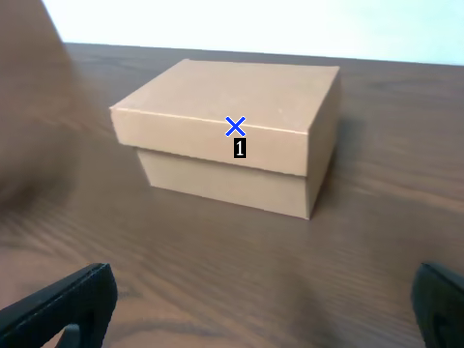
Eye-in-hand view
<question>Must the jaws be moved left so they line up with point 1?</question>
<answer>yes</answer>
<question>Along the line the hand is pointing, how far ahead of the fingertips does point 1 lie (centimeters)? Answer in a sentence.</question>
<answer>In the gripper's forward direction, the gap from the tips to point 1 measures 17.6 cm.</answer>
